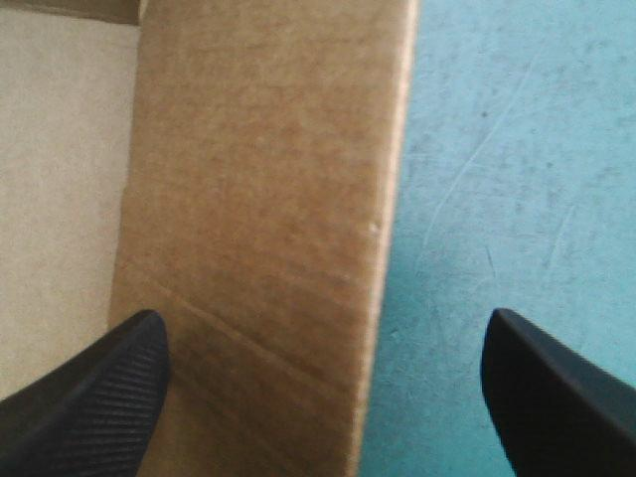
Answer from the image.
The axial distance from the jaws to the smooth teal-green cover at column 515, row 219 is 8 centimetres.
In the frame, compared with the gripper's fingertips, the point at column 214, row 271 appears higher.
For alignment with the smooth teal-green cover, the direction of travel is right.
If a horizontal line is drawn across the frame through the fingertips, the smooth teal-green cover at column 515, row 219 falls above it.
